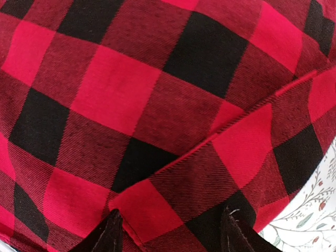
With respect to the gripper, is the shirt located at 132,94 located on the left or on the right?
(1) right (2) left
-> (2) left
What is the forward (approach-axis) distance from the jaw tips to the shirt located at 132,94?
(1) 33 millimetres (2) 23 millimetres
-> (1) 33 millimetres
